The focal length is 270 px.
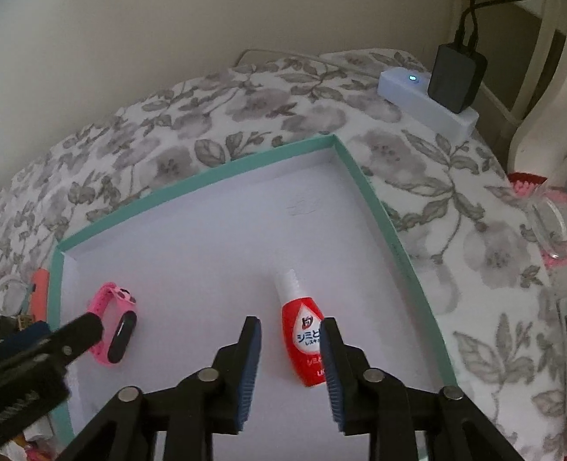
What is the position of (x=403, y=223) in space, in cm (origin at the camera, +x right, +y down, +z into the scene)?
(9.2, -0.6, 19.1)

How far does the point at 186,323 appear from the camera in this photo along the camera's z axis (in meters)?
0.174

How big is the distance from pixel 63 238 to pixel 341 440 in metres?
0.337

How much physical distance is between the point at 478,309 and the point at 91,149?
0.510 meters

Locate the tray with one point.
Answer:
(374, 190)

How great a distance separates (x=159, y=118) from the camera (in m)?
0.316

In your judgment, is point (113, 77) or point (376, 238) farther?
point (113, 77)

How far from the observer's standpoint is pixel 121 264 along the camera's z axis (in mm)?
208

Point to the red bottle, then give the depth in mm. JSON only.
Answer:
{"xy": [302, 339], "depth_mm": 141}

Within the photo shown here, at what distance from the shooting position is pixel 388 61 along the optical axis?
31.5cm

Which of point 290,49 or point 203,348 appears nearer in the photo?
point 203,348

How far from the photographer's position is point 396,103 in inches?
10.18

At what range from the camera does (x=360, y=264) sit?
0.178m

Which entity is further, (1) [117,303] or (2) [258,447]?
(1) [117,303]

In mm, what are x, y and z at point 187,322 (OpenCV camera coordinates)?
(-69, 64, 175)

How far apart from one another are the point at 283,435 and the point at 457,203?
0.221 meters

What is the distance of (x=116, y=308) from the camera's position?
0.616ft

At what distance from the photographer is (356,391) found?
66mm
